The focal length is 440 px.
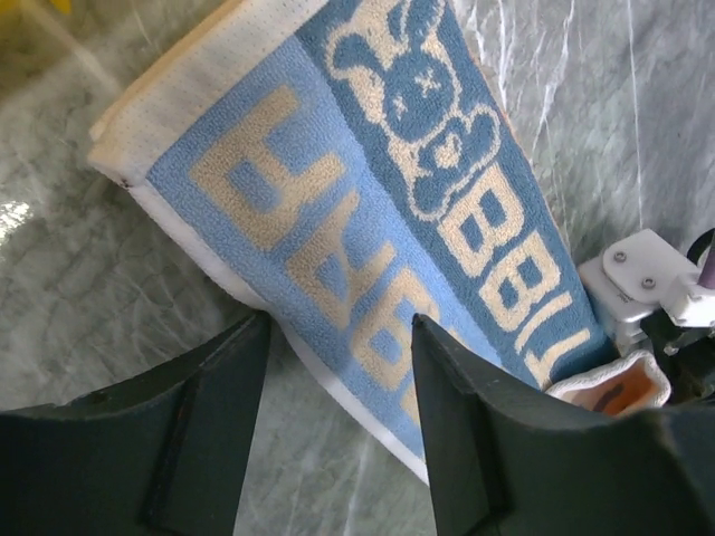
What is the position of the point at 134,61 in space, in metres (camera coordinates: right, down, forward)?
(-0.062, -0.059, 0.121)

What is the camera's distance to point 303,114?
0.440 feet

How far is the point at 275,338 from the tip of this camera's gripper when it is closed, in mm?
24

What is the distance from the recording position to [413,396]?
185 millimetres

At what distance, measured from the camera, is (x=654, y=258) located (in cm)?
21.0

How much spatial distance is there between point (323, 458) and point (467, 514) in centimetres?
11.1

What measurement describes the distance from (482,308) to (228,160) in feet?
0.419

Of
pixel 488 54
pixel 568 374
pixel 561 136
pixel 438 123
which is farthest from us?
pixel 568 374

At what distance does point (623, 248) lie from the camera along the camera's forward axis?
0.725 feet

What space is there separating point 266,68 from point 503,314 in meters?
0.147

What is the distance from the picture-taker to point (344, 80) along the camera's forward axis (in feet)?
0.463

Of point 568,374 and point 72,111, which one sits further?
point 568,374

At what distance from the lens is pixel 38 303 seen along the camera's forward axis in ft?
0.390

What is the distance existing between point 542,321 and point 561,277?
2.4cm

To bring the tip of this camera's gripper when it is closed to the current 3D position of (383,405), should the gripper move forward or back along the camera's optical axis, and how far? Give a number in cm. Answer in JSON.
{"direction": "forward", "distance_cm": 2.9}

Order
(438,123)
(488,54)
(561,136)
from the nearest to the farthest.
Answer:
(438,123) → (488,54) → (561,136)

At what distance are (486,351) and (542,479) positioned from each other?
15.8cm

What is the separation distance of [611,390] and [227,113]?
24.9 centimetres

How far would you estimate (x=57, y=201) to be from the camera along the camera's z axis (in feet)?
0.386

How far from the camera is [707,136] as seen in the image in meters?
0.300

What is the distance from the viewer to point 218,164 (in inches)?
4.92

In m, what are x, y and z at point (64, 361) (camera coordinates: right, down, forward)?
(-0.084, 0.026, 0.124)

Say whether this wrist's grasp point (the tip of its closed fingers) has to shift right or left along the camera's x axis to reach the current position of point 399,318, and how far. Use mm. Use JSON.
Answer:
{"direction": "right", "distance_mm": 23}

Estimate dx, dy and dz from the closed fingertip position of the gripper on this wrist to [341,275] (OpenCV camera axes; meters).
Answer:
(0.001, -0.016, 0.006)

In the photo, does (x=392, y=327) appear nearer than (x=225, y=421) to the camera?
No

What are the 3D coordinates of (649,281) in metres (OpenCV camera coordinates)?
(0.140, 0.005, 0.206)

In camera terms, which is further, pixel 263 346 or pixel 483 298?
pixel 483 298
